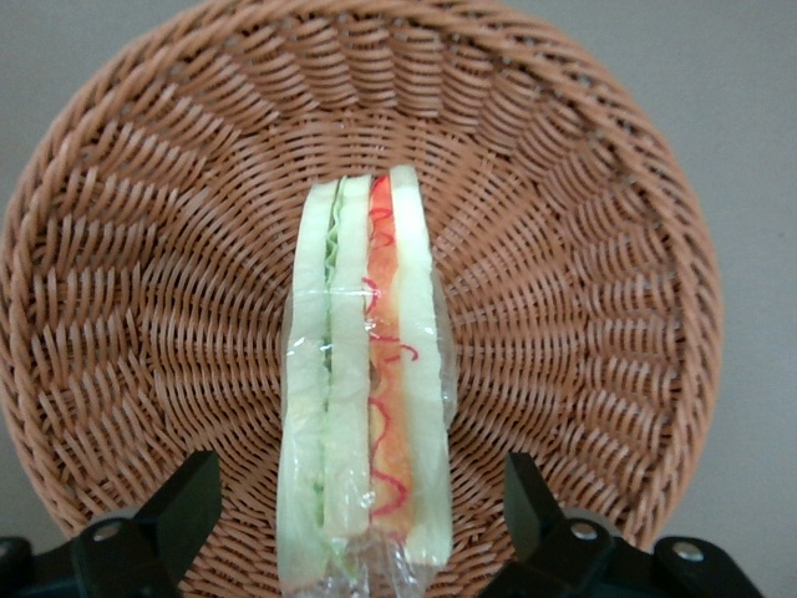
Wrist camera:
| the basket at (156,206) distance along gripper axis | 2.9 in |
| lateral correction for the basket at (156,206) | left |
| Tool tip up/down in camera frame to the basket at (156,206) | up |
